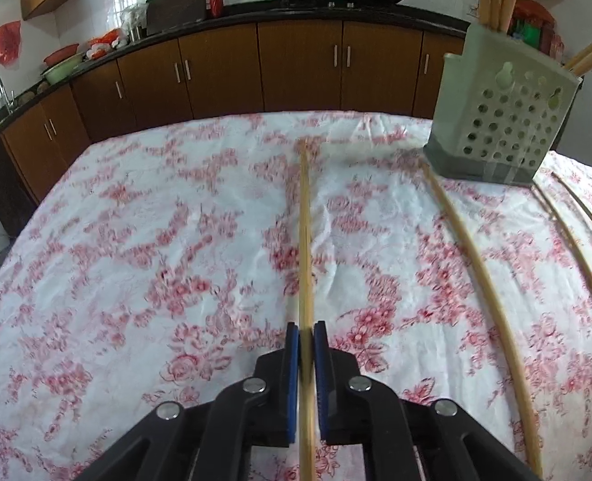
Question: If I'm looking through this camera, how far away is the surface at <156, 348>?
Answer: Roughly 12.7 cm.

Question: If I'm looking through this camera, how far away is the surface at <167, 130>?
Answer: Roughly 31.6 cm.

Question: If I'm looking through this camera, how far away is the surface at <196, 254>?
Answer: Roughly 17.1 cm.

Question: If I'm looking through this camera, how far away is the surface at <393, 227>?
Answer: Roughly 18.1 cm.

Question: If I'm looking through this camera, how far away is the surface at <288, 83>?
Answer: Roughly 118.5 cm.

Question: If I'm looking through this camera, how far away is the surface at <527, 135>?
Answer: Roughly 17.7 cm.

